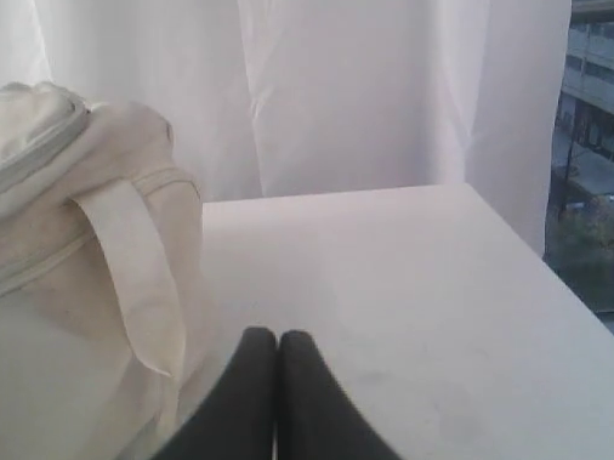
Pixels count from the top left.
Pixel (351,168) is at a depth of 82 cm.
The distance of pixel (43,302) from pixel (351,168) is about 55 cm.
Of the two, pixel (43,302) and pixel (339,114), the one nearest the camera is pixel (43,302).
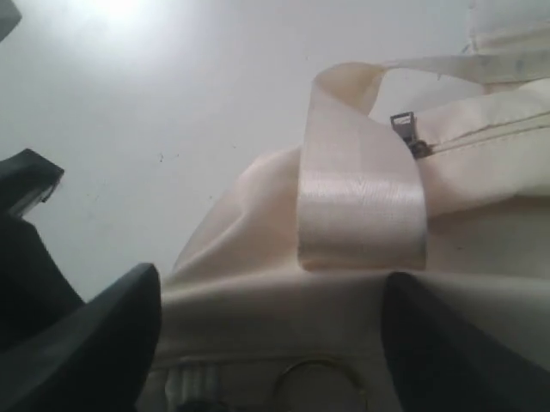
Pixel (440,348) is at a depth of 9 cm.
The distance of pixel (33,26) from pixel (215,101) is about 32 cm.
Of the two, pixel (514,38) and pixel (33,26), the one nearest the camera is pixel (514,38).
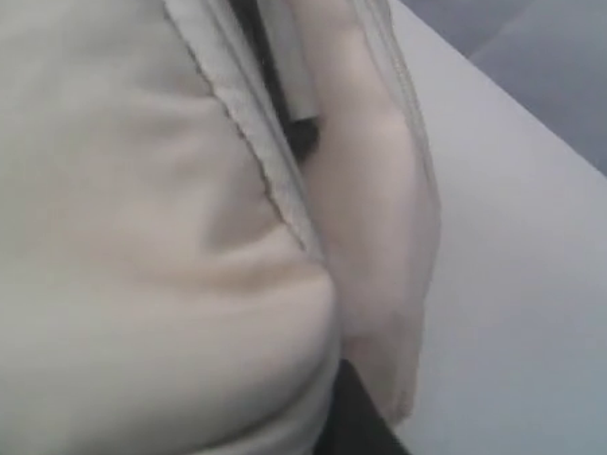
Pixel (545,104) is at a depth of 52 cm.
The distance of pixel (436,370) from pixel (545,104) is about 26 cm.
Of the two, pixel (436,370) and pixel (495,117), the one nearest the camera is pixel (436,370).
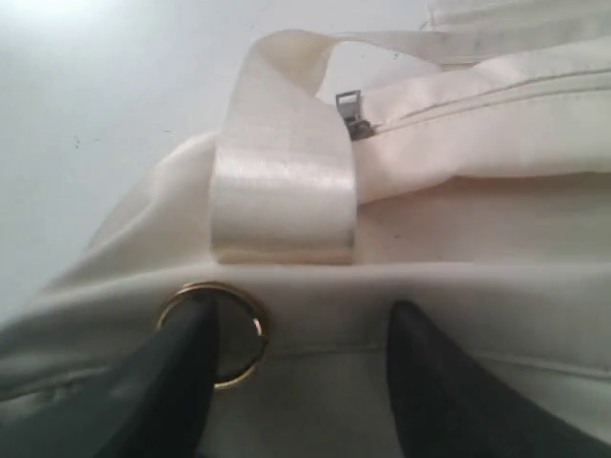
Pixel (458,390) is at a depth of 8 cm.
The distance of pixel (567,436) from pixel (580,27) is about 24 cm.
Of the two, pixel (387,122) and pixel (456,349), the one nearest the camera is pixel (456,349).
